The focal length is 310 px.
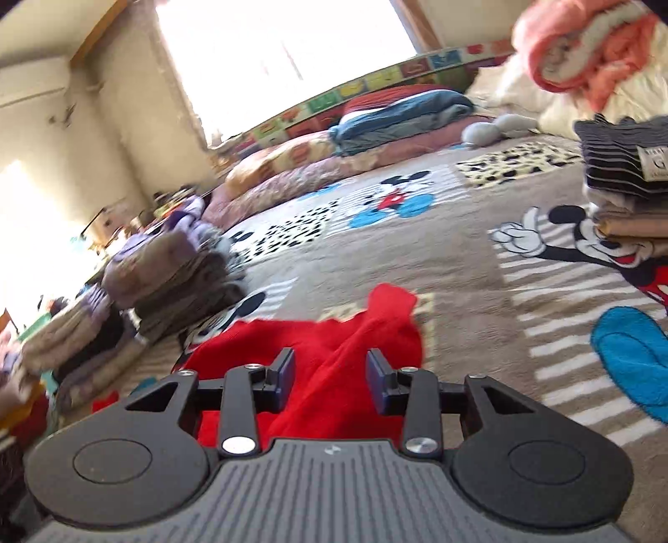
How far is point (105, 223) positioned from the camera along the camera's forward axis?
159.3cm

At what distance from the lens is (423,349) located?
0.853 feet

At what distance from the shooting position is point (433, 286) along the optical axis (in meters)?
0.331

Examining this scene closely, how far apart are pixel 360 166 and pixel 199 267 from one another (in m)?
0.790

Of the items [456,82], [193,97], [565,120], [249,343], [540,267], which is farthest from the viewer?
[193,97]

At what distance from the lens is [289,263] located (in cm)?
58.6

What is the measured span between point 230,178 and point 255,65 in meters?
0.739

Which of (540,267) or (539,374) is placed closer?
(539,374)

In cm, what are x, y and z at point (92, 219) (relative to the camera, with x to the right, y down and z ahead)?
(-158.9, -41.0, 159.5)

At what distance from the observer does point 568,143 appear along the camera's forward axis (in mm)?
522

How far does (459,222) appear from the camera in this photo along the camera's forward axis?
43.0cm

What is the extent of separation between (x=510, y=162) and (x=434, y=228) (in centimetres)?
31.7

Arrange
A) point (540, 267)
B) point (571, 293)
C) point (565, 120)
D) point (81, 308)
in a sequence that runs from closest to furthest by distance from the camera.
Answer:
1. point (571, 293)
2. point (540, 267)
3. point (81, 308)
4. point (565, 120)

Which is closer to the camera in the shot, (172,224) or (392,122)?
(172,224)

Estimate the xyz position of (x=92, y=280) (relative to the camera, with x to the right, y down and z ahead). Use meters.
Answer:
(-1.189, -0.005, 1.225)

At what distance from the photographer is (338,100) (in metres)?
1.407

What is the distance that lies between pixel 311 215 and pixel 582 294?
0.746 meters

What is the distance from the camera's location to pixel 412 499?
42mm

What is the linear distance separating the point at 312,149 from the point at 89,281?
1269 millimetres

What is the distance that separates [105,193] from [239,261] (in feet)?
6.230

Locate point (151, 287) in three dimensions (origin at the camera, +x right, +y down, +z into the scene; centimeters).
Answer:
(-32.1, 1.1, 49.4)

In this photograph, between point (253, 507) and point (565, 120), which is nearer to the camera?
point (253, 507)

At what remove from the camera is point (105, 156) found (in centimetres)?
174.7
